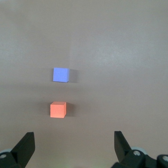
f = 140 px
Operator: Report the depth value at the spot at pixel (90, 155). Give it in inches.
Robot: The depth of the spot at pixel (90, 155) is 27.5 in.
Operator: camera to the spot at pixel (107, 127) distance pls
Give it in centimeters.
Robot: Measured from the camera, the spot at pixel (107, 127) is 67.4 cm away.
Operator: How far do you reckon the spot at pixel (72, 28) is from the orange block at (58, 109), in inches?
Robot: The distance from the spot at pixel (72, 28) to the orange block at (58, 109) is 15.0 in.
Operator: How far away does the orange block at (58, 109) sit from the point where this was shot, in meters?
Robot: The orange block at (58, 109) sits 0.612 m from the camera.
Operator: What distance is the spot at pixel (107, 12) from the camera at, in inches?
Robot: The distance from the camera to the spot at pixel (107, 12) is 23.9 in.
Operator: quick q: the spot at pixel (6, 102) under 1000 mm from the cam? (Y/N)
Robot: Y
